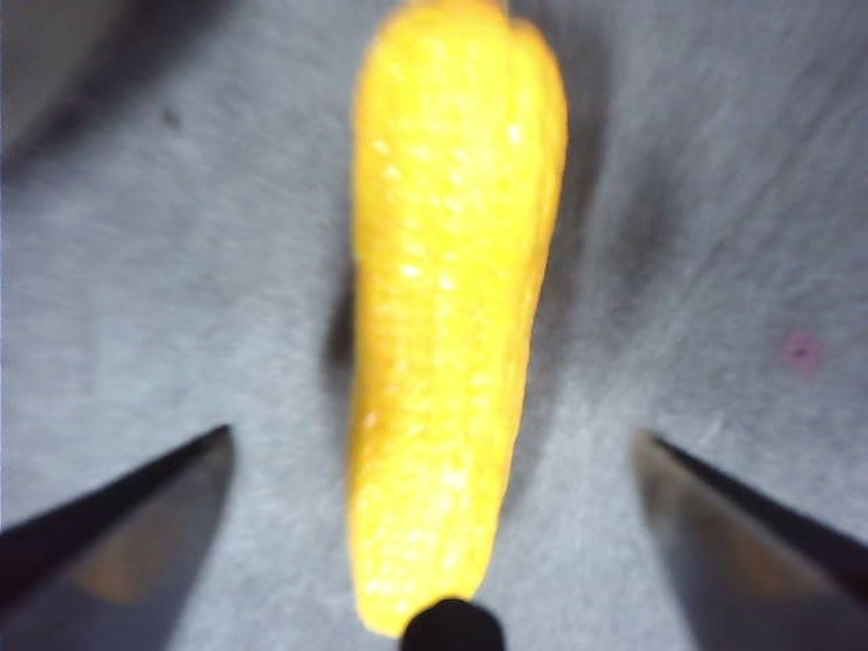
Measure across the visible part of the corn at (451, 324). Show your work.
Actual size ≈ 3.6 cm
Edges: (356, 322), (532, 327)
Size in pixels = sqrt((532 - 356)^2 + (327 - 322)^2) = 176 px
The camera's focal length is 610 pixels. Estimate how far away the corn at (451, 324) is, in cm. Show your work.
Distance = focal length * actual size / size in pixels = 610 * 3.6 / 176 = 12.5 cm
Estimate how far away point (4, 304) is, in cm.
16.2
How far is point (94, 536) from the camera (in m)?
0.083
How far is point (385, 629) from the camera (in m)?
0.133
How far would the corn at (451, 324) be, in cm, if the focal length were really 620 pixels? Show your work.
Distance = focal length * actual size / size in pixels = 620 * 3.6 / 176 = 12.7 cm
